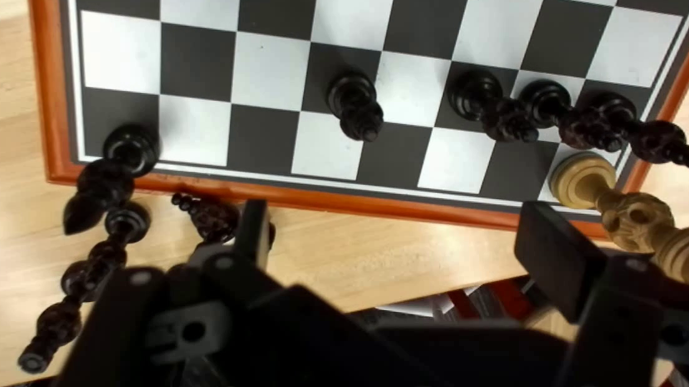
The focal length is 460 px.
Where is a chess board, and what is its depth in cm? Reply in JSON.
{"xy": [353, 4], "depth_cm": 23.9}
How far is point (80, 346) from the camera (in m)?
0.085
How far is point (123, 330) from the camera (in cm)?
8.9
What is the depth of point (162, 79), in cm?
25.3
